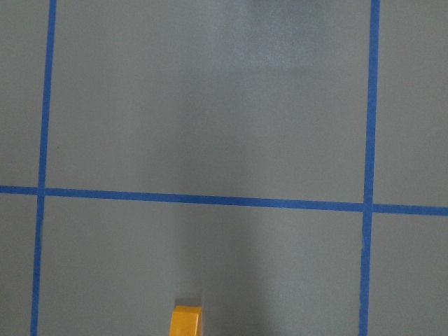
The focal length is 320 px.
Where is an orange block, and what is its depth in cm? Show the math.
Pixel: (185, 318)
Endpoints: (171, 320), (201, 320)
Apparent span = 201 - 171 = 30 px
Real span ≈ 3.3 cm
Depth = focal length * real span / apparent span = 320 * 3.3 / 30 = 35.2 cm
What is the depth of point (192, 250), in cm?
39.0
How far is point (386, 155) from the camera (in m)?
0.365
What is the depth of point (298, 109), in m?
0.377
